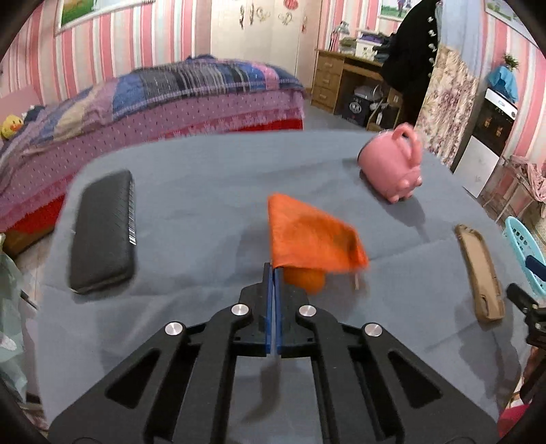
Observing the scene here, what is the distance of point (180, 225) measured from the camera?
0.621 ft

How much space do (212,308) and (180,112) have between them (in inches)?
35.95

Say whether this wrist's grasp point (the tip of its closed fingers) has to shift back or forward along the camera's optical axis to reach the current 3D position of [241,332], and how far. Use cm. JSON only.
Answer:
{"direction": "back", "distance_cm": 6.0}

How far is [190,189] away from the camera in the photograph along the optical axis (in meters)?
0.224

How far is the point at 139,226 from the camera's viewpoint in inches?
7.20

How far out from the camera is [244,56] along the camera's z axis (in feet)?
6.245

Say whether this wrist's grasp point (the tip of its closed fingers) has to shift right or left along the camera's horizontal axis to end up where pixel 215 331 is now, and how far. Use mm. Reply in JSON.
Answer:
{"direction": "left", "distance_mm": 20}

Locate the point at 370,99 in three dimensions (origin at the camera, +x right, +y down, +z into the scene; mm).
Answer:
(1016, -1234, 1788)

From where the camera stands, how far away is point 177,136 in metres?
0.852

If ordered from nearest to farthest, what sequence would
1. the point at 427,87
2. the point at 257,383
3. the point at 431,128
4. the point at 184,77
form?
the point at 257,383
the point at 184,77
the point at 431,128
the point at 427,87

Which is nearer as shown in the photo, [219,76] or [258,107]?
[219,76]

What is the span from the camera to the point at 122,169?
0.235 meters

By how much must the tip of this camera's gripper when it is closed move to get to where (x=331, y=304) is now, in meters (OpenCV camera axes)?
(0.046, 0.033, 0.020)

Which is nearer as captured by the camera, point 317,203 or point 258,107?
point 317,203

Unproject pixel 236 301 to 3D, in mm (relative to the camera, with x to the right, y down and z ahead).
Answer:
(-27, 63, 147)

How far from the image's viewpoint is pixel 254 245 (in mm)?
183

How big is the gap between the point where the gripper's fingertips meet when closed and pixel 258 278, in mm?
35

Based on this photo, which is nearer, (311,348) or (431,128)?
(311,348)

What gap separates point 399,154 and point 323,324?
22.5 centimetres

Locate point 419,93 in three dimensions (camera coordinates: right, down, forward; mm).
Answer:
(1136, -961, 1128)

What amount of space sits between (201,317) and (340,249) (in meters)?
0.113

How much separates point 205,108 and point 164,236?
0.871m

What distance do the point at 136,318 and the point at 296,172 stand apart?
234 mm

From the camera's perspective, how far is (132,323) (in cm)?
12.0

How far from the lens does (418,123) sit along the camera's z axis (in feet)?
2.922

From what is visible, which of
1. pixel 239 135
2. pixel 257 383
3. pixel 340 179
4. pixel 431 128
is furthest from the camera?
pixel 431 128

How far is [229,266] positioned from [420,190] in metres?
0.305
